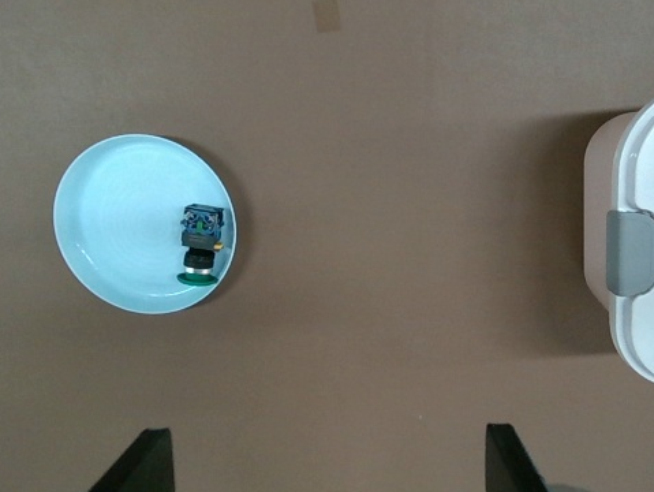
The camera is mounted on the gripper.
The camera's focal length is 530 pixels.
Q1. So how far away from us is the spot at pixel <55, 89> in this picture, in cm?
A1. about 53.7cm

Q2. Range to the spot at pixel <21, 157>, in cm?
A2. about 55.7cm

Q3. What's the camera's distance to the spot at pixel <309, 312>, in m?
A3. about 0.570m

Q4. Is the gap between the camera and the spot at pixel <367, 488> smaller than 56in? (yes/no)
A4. yes

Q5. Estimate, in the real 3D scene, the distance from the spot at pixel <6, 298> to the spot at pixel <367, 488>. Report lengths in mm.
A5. about 455mm

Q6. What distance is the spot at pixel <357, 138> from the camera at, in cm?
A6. about 52.2cm

